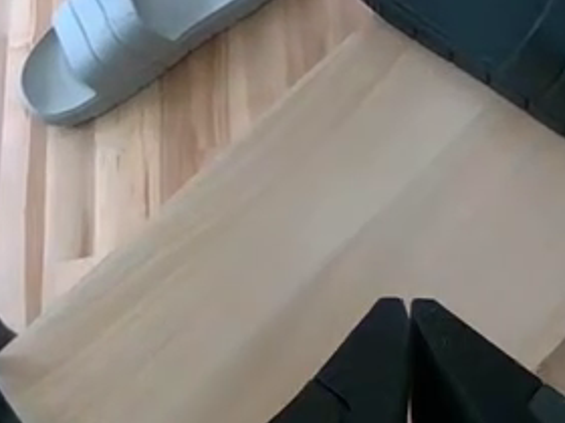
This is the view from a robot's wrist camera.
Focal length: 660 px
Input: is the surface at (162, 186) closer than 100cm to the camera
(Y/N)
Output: Y
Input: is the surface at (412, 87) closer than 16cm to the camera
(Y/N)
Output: N
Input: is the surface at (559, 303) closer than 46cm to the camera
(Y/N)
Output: Y
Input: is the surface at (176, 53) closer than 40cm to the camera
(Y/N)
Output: N
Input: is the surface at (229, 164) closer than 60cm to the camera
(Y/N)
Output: Y
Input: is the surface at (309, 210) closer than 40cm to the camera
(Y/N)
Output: Y
